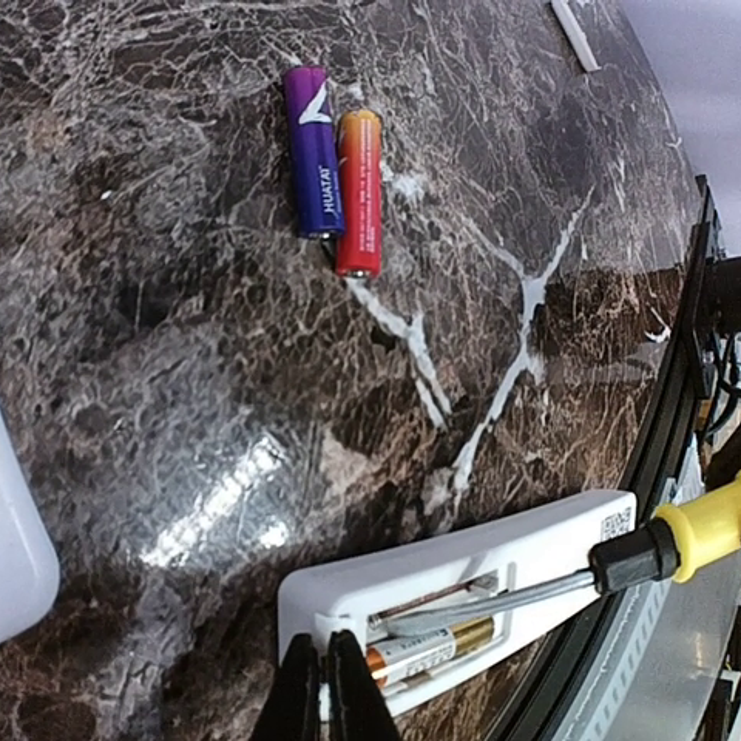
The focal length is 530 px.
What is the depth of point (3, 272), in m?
0.080
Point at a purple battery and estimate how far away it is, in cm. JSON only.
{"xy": [306, 88], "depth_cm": 11.1}
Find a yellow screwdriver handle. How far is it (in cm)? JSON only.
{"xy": [707, 524], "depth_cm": 9.1}
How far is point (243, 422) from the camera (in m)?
0.106
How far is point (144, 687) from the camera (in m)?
0.088
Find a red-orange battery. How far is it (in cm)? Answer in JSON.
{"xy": [358, 255], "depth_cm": 11.7}
